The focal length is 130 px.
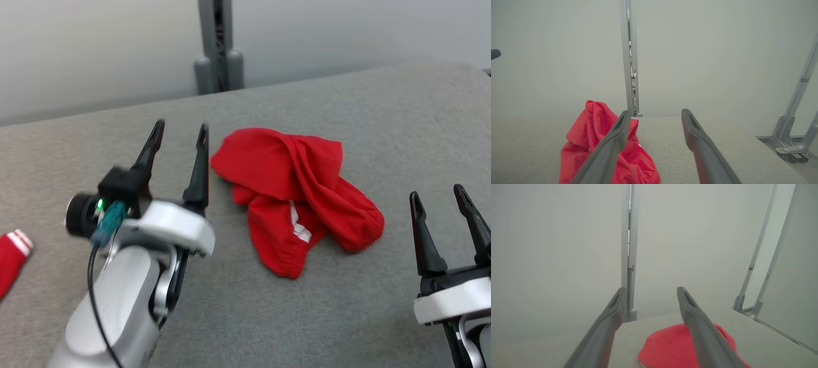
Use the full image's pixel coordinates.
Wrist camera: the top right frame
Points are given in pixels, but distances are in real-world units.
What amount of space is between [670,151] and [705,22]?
2.069ft

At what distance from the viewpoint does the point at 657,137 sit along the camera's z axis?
35.8 cm

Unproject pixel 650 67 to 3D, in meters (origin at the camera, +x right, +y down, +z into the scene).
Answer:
(-0.021, -0.190, 0.679)

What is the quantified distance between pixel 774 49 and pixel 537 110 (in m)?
1.388

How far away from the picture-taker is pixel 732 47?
63.8 centimetres

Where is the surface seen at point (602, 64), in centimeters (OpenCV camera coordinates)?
(-28.0, -20.2, 66.6)

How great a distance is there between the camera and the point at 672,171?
252mm

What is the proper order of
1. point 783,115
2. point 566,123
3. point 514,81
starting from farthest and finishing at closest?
point 783,115 > point 514,81 > point 566,123

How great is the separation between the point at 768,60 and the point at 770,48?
6.3 centimetres

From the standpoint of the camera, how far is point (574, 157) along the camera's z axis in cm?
21.7

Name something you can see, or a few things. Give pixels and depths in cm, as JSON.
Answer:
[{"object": "grey woven upholstered cushion", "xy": [720, 143], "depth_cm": 34.2}, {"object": "garment", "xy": [598, 133], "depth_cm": 19.6}]

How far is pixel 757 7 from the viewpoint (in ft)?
1.869

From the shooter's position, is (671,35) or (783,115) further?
(783,115)

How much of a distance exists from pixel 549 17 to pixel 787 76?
1296 mm

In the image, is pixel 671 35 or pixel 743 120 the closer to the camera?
pixel 671 35

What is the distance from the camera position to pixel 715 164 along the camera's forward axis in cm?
6.0

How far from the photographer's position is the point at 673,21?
2.001 feet

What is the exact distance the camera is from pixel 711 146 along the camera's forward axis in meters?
0.070
